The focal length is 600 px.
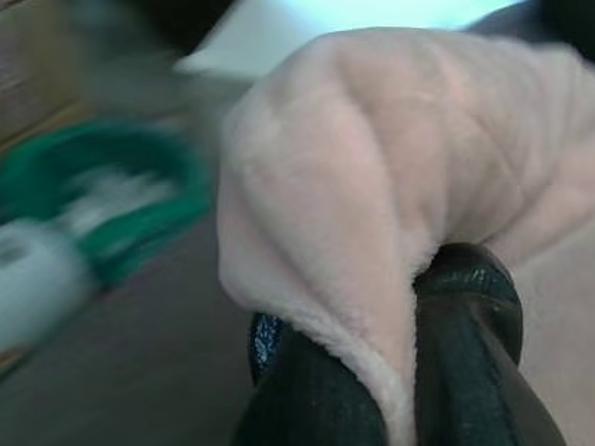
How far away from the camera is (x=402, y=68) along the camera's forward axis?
0.279 feet

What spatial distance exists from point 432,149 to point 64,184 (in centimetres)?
91.5

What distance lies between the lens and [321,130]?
2.90 inches

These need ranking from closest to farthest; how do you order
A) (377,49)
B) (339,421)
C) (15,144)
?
1. (339,421)
2. (377,49)
3. (15,144)

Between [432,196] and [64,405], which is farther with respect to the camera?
[64,405]

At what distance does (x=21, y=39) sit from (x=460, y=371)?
988 millimetres

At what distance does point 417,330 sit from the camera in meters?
0.066

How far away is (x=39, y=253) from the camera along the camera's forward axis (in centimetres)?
51.8

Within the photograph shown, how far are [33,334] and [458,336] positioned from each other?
1.636ft

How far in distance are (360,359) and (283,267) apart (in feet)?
0.051

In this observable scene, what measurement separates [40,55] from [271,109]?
970mm

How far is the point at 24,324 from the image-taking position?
1.606 feet

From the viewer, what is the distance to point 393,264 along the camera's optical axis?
0.068 metres

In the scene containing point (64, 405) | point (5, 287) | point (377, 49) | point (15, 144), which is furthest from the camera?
point (15, 144)

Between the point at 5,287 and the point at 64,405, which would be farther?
the point at 5,287

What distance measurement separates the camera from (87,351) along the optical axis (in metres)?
0.281

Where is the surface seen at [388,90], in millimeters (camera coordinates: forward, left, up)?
(84, -13, 19)

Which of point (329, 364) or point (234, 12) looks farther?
point (234, 12)

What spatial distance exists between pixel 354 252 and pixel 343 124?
0.018 meters

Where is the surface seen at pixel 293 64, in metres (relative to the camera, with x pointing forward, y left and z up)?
(0.082, 0.000, 0.021)

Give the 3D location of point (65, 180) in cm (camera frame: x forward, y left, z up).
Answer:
(92.3, 34.8, 6.4)

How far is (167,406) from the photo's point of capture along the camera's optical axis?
0.831ft

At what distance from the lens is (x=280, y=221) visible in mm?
69
